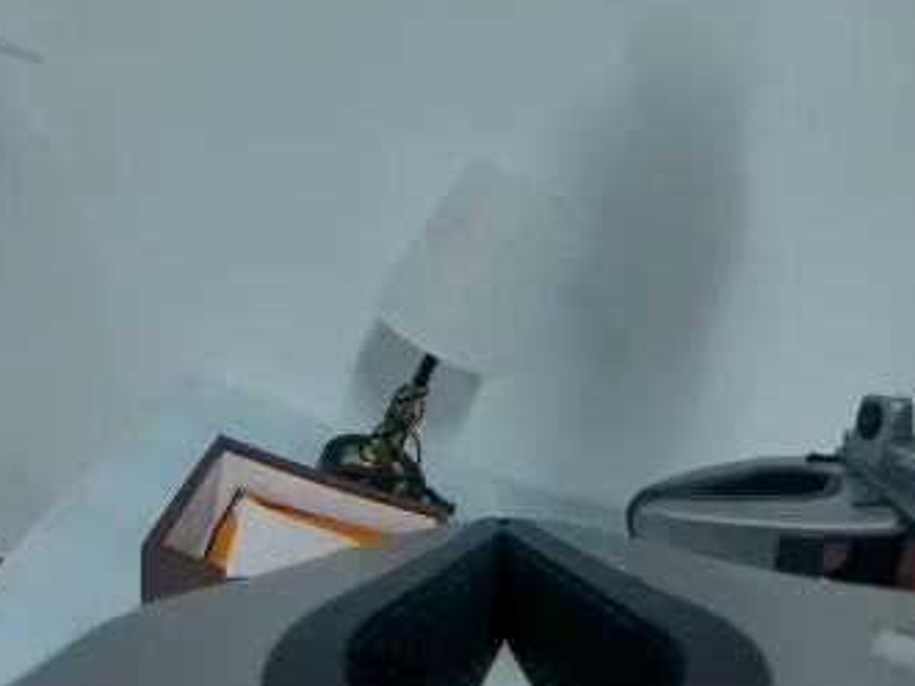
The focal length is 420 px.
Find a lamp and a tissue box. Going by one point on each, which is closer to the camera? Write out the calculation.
Lamp: pixel (474, 283), depth ≈ 35.6 cm
Tissue box: pixel (233, 474), depth ≈ 28.2 cm
Comparison: 28.2 < 35.6
Closer: tissue box
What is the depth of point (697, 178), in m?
0.55
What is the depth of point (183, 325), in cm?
45.2
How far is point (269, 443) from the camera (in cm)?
43.8
